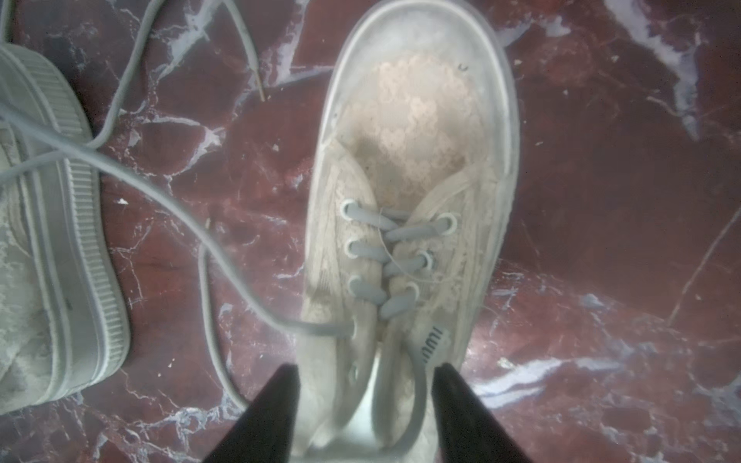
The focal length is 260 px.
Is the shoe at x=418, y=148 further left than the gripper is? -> No.
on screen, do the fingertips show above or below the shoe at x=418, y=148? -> Below.
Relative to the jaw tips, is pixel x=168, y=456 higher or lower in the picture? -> Lower.
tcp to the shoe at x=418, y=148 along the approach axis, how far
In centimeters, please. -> 6.2
